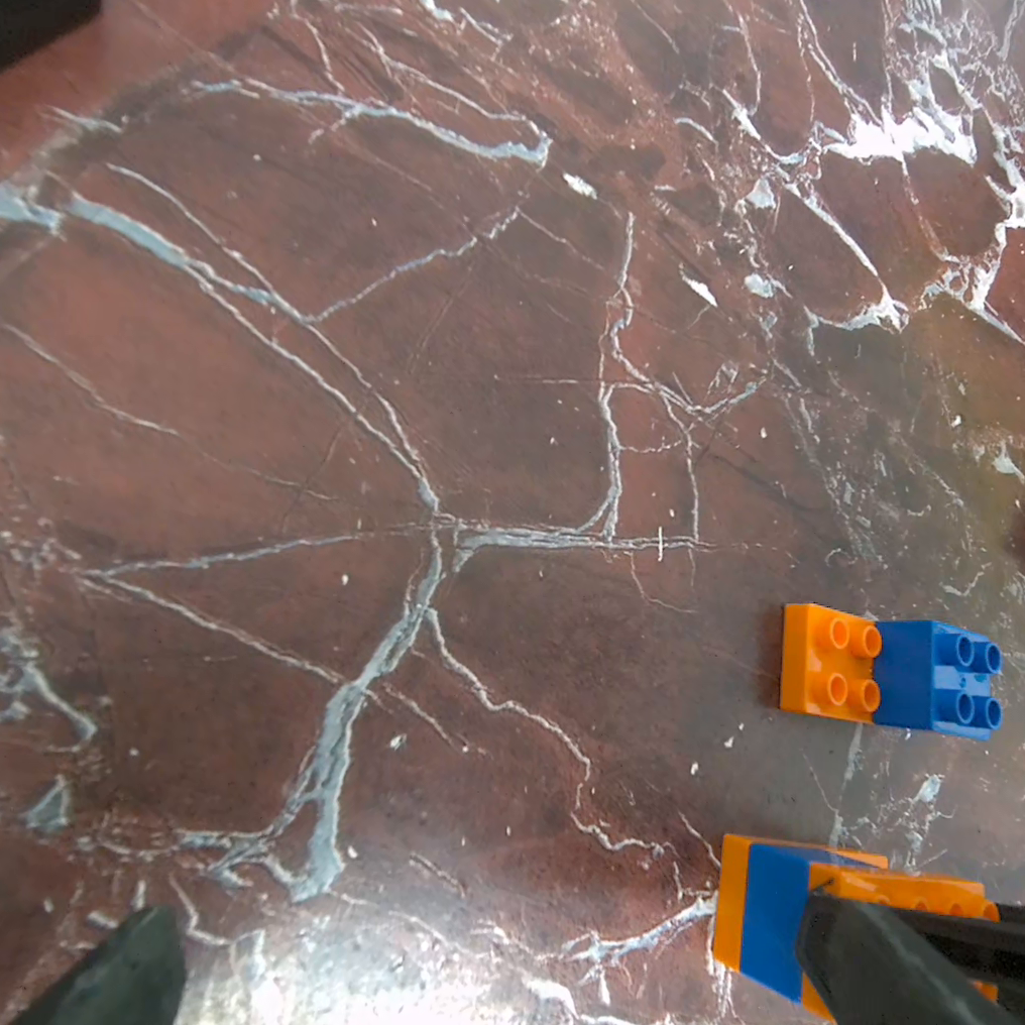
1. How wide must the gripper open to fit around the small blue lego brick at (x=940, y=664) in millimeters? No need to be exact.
37 mm
